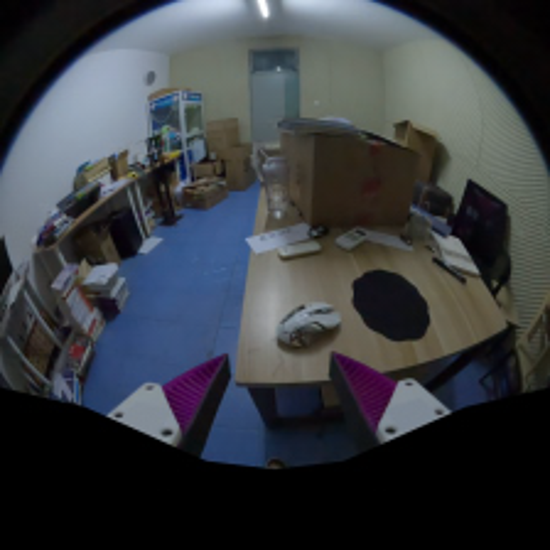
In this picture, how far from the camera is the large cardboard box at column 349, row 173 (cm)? 57.3 centimeters.
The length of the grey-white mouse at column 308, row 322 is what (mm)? 120 millimeters.
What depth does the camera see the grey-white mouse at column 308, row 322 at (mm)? 365 millimeters.
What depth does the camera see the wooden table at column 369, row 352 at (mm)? 352 millimeters.
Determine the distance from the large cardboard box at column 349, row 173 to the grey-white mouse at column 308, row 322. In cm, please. 47.4 centimeters.
